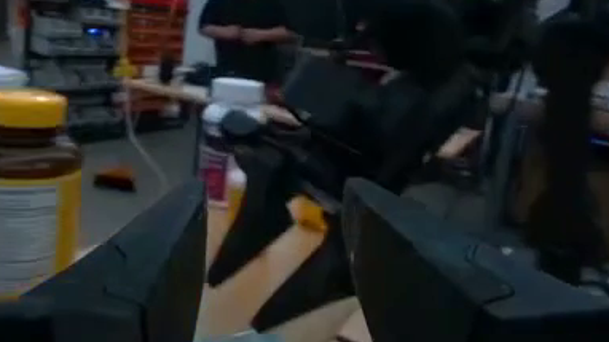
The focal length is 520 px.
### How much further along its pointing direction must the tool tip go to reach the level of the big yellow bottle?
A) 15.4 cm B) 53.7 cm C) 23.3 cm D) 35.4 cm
A) 15.4 cm

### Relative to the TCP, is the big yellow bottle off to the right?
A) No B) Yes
A) No

